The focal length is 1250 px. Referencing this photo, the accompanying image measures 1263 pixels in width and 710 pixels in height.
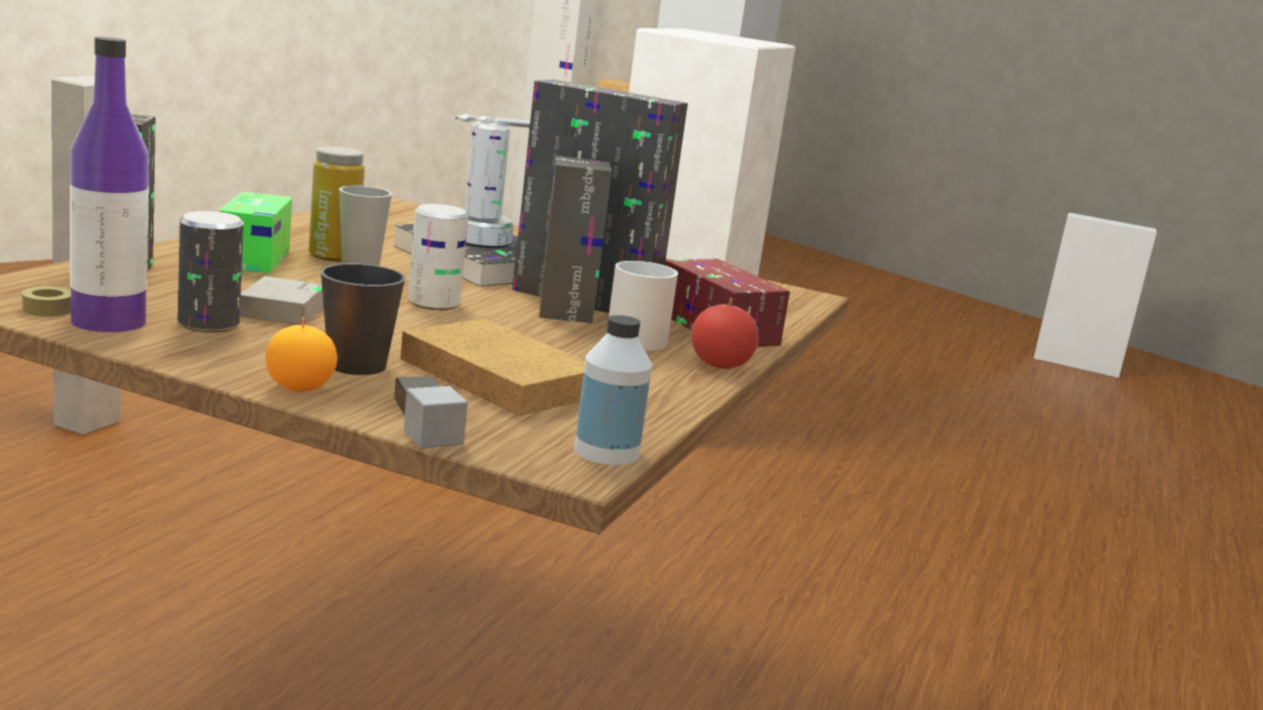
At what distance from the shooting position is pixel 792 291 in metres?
1.907

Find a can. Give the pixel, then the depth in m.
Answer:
(209, 271), 1.343 m

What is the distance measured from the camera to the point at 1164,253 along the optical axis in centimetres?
424.0

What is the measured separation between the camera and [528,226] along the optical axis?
166.8 cm

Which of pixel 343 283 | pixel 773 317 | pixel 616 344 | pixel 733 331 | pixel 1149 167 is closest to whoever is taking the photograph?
pixel 616 344

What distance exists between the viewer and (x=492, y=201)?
5.830 ft

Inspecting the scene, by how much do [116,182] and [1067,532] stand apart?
2.114 m

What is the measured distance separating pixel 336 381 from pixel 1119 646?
1.592 meters

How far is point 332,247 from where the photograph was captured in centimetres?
171.0

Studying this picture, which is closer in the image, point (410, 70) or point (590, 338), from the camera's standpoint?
point (590, 338)

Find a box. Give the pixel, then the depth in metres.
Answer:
(635, 177), 1.593 metres

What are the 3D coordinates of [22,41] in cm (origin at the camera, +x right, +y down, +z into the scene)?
(-166.8, -85.8, 342.9)

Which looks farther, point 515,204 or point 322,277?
point 515,204

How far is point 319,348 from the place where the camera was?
3.975 ft

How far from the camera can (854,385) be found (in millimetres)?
3516

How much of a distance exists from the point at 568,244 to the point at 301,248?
1.431 feet

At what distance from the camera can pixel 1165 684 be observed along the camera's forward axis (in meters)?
2.125

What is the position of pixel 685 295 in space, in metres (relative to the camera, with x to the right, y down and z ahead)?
(0.070, -0.078, 1.632)

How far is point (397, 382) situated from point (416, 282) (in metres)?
0.341
